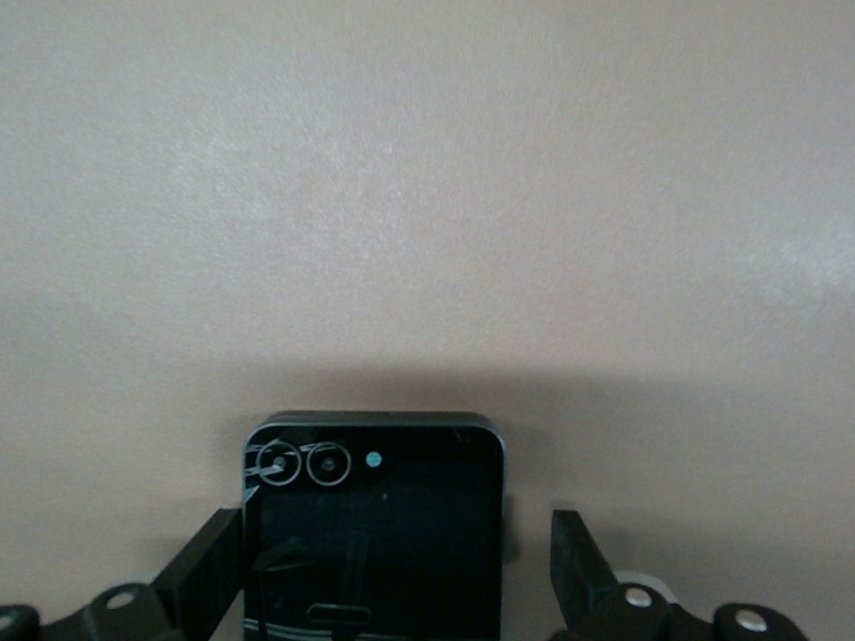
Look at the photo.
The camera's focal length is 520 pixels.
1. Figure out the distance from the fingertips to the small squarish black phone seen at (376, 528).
about 3.0 centimeters
